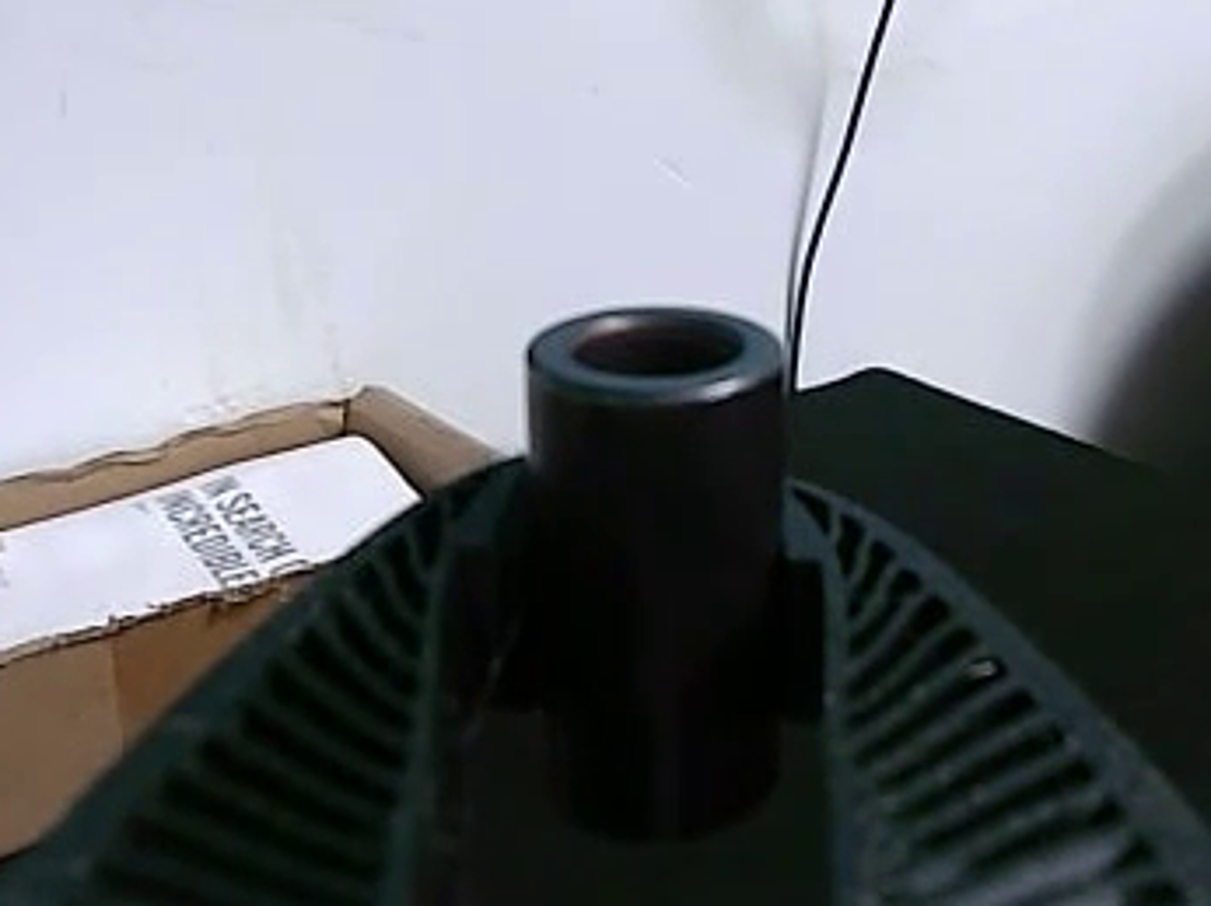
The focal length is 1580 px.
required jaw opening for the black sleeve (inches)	0.8
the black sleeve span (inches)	1.6
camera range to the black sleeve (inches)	4.5
